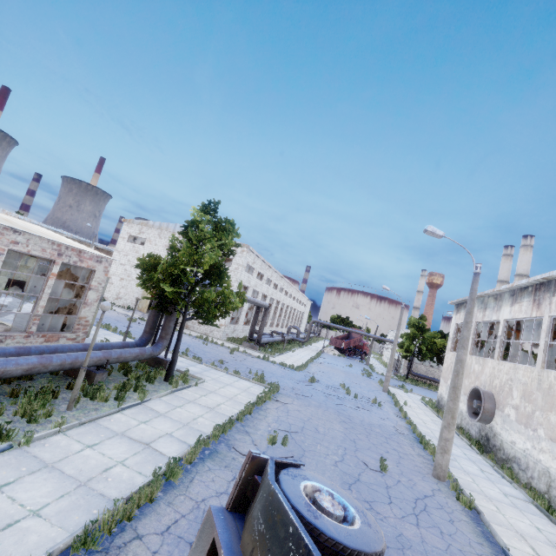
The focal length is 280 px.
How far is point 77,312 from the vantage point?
13.3m

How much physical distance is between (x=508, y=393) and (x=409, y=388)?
20.5 metres

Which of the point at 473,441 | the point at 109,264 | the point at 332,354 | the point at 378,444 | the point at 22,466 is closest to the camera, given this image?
the point at 22,466

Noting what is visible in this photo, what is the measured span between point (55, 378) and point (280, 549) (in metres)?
11.8

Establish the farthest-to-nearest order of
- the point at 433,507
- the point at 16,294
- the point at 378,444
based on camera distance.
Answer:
the point at 16,294 > the point at 378,444 > the point at 433,507

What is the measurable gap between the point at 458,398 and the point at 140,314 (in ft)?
107

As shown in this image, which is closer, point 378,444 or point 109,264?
point 378,444

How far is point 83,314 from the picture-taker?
44.1 ft

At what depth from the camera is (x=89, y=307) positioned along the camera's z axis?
1362 centimetres

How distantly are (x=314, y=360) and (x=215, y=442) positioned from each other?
28.8 meters

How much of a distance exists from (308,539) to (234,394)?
12.8m

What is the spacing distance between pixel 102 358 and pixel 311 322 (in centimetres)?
4098

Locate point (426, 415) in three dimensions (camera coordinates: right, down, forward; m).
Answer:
(11.71, 10.82, 21.84)

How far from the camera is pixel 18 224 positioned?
38.8 feet

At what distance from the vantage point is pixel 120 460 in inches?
275

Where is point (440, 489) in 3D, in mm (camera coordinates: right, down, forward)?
(5928, 7740, 10172)

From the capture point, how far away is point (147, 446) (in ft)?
25.8

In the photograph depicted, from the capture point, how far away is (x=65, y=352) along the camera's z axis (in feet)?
34.4

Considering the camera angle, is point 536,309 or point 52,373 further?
point 536,309

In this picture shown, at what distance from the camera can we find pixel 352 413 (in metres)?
16.9

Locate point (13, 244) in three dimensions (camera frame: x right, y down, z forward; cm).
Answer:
(-963, -122, 1012)

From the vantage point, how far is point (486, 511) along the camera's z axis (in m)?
9.53

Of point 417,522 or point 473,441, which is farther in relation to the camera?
point 473,441
